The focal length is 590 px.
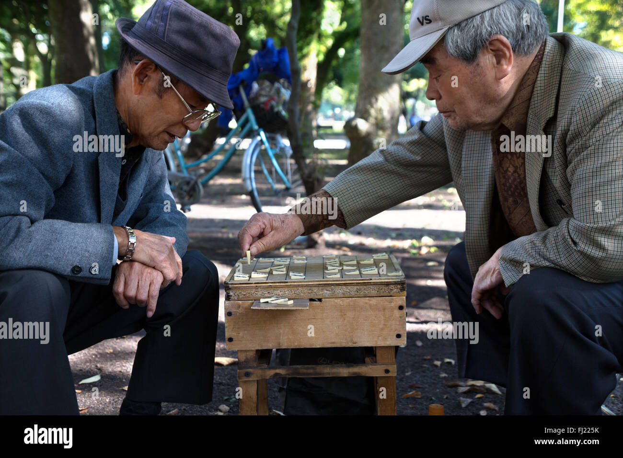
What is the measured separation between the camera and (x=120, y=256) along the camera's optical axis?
2.13 m

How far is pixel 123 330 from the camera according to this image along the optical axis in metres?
2.36

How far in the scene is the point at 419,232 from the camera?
23.6ft

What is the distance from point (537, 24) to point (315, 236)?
12.4ft

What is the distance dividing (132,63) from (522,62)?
1485 millimetres

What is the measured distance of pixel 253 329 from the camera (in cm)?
209

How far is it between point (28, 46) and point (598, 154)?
21.4 m

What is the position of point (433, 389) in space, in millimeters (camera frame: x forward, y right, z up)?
(3197, 665, -873)

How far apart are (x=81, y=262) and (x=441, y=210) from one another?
7.51m

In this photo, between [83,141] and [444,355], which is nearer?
[83,141]

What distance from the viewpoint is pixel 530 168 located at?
7.59 feet

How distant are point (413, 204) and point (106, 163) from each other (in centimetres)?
778

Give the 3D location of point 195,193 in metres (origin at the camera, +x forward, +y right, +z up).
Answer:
(7.10, -1.40, 0.42)

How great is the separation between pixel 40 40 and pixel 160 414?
16.1 m

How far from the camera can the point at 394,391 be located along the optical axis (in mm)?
2172

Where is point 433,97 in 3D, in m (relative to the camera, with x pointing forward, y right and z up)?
(2.33, 0.48, 0.52)

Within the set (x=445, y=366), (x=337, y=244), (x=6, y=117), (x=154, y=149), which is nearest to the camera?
(x=6, y=117)

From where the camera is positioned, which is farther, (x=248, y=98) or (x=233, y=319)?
(x=248, y=98)

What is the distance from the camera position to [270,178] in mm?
7461

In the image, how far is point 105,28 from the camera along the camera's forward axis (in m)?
21.0

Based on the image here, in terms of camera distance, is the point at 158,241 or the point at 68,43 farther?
the point at 68,43

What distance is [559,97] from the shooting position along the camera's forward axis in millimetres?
2240

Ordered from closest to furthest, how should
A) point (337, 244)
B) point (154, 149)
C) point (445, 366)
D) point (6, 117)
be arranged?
point (6, 117)
point (154, 149)
point (445, 366)
point (337, 244)
